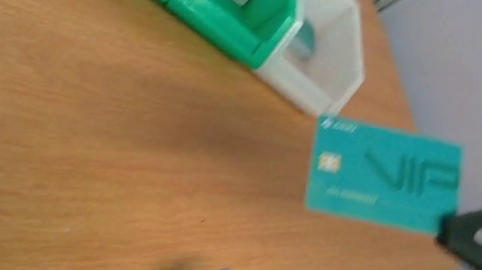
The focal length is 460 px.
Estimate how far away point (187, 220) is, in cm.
39.6
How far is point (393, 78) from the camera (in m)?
0.807
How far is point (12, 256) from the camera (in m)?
0.293
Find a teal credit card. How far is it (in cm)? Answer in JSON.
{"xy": [388, 177], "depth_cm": 24.2}
